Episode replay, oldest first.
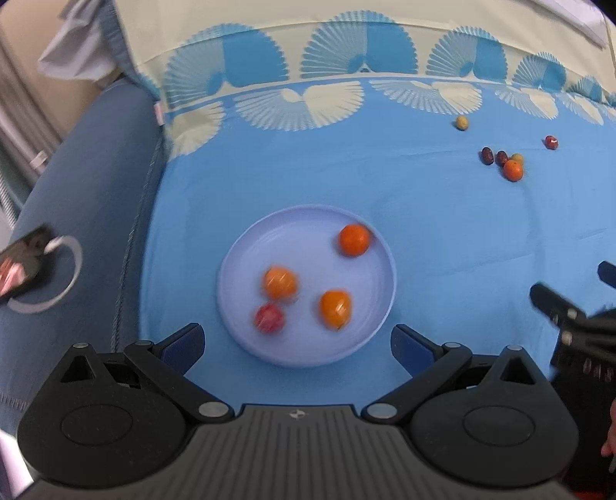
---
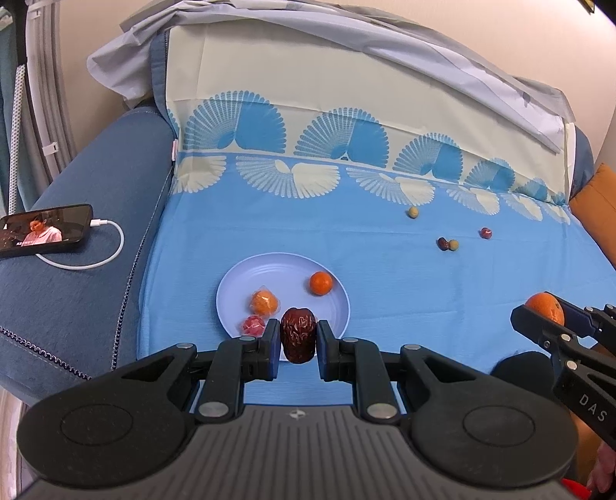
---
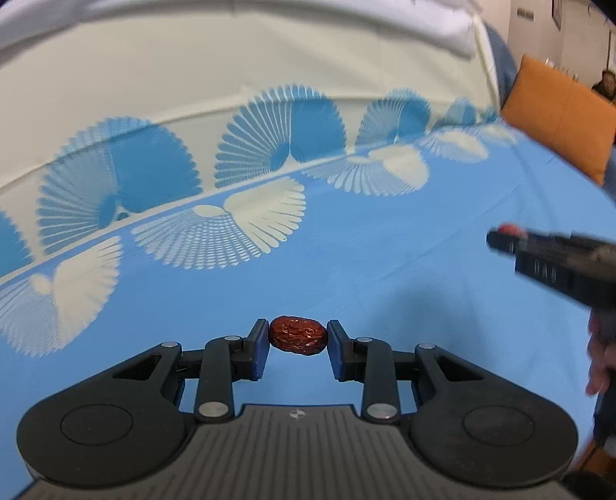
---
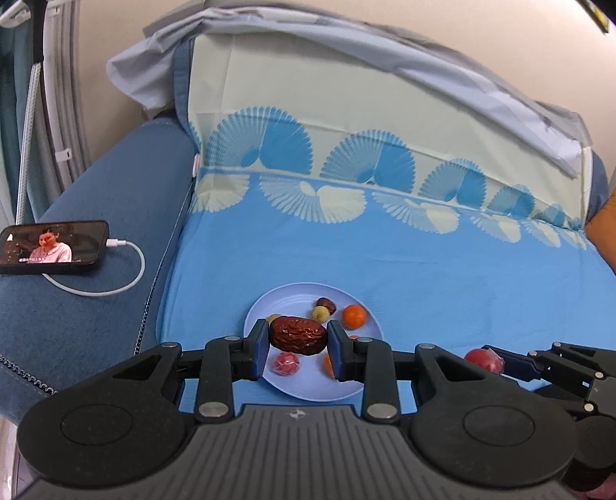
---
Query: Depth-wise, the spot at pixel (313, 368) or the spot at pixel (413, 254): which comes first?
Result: The nearer one is the spot at pixel (313, 368).
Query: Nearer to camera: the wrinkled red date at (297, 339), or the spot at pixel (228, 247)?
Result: The wrinkled red date at (297, 339).
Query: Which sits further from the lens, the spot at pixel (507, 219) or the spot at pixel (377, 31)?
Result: It would be the spot at pixel (507, 219).
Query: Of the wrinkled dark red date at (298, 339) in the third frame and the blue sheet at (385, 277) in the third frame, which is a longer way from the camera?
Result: The blue sheet, it's more distant.
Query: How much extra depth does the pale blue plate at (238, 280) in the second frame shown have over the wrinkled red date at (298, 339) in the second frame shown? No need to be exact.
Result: I'd say 13 inches.
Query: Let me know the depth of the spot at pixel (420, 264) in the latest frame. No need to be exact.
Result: The camera is 23 inches from the spot at pixel (420, 264) in the latest frame.
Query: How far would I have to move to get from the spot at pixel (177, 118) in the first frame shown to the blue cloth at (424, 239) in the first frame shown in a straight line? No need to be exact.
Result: I'd say 22 inches.
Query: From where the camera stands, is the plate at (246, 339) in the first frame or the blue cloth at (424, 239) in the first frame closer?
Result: The plate is in front.
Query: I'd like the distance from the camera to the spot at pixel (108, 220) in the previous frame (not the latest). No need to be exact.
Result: Approximately 14 inches.
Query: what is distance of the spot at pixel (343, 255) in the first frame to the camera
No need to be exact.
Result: 14 inches or so.
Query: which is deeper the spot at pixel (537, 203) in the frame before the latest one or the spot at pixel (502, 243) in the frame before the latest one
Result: The spot at pixel (537, 203) in the frame before the latest one, I'd say.
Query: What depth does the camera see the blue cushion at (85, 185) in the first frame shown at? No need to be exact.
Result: Roughly 12 inches from the viewpoint.
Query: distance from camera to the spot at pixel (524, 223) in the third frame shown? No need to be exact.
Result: The depth is 17 inches.
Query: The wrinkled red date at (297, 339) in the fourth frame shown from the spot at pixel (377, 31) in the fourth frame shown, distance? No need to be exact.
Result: roughly 32 inches
